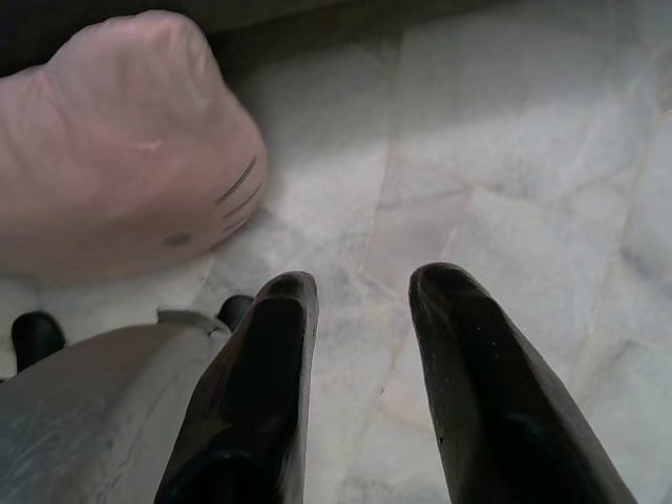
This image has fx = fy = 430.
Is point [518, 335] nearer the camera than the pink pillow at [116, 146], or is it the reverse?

point [518, 335]

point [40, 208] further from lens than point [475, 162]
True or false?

false

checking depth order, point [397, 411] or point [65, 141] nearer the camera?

point [65, 141]

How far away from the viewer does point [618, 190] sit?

approximately 678 millimeters

